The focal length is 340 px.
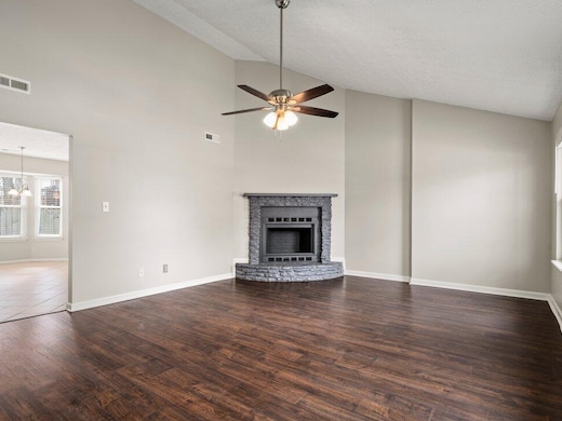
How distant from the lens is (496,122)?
17.4 ft

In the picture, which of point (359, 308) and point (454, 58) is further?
point (359, 308)

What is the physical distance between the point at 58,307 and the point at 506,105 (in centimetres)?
637

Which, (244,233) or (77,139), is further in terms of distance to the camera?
(244,233)

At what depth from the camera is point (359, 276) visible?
642 cm

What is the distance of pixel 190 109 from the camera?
546 cm

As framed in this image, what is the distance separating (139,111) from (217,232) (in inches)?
92.4

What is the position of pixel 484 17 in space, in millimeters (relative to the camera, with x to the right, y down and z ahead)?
(1538, -1466, 2717)

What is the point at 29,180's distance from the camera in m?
8.25

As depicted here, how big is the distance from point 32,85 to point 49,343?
2.70 m

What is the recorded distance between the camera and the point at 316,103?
6.60 metres

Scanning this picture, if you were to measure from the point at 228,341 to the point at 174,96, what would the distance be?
12.5 ft

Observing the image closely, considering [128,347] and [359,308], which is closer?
[128,347]

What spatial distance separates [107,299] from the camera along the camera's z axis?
427 cm

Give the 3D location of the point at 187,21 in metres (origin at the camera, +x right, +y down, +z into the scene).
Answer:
(-1.40, -2.81, 5.01)

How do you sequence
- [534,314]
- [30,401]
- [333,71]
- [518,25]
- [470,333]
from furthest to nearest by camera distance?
1. [333,71]
2. [534,314]
3. [470,333]
4. [518,25]
5. [30,401]

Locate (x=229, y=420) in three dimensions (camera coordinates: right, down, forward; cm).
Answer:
(-30, 122, 194)

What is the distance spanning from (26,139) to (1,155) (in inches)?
88.2

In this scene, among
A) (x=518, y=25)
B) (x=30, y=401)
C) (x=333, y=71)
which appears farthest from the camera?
(x=333, y=71)

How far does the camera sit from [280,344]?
10.2ft

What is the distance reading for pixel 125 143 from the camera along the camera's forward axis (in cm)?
449

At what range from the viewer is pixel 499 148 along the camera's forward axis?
5294 millimetres

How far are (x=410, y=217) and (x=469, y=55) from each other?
3.12 metres
